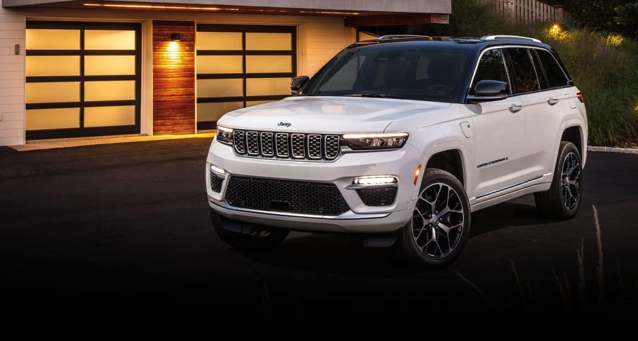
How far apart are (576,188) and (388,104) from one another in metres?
3.21

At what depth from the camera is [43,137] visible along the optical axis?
20.6 meters

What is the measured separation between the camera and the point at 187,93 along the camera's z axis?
2220 centimetres

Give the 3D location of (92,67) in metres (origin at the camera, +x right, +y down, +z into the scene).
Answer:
(-4.74, -2.16, 21.00)

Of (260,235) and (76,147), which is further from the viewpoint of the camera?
(76,147)

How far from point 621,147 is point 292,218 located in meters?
12.5

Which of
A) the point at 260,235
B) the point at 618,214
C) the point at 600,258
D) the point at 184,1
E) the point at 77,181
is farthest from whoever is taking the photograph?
the point at 184,1

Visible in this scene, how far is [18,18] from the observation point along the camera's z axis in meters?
19.6

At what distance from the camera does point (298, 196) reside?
25.2 ft

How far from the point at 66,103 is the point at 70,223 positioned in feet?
35.3

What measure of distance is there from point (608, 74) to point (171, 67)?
9.99 meters

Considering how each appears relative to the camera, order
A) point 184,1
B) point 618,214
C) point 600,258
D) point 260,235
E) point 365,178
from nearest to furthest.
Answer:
point 600,258 < point 365,178 < point 260,235 < point 618,214 < point 184,1

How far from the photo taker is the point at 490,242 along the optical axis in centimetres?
937

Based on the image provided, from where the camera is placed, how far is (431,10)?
23022 mm

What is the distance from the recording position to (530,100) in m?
9.67

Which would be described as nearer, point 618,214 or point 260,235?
point 260,235

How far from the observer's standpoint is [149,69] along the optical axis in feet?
70.9

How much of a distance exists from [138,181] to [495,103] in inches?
261

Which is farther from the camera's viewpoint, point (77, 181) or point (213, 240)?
point (77, 181)

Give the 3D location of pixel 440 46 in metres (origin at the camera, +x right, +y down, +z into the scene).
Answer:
(1.12, -1.14, 9.23)

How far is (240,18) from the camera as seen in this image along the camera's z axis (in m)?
22.7

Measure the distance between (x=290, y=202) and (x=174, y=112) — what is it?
14.7 m

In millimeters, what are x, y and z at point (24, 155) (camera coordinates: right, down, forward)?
(-5268, -268, 17904)
